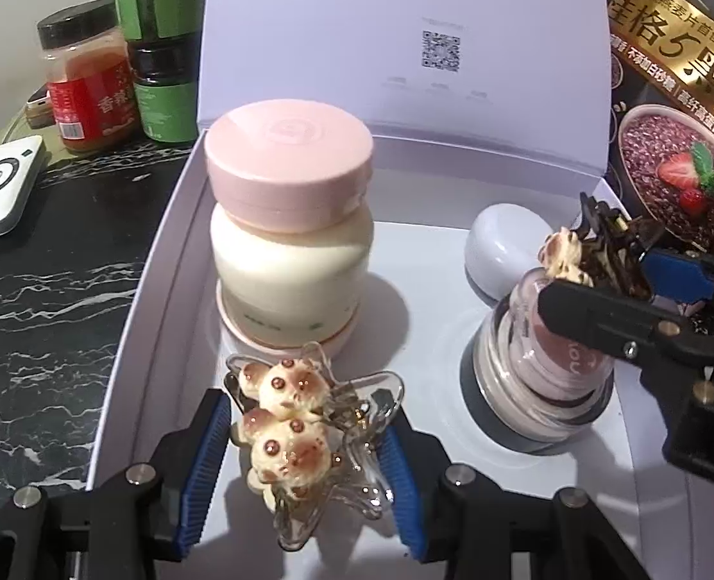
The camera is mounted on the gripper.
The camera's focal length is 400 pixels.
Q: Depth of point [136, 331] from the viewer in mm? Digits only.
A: 103
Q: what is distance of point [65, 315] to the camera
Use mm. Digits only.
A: 157
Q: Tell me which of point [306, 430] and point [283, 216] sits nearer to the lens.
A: point [306, 430]
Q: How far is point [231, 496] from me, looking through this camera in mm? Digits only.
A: 124
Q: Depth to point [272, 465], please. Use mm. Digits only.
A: 76
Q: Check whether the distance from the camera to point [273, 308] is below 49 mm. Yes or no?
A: No.
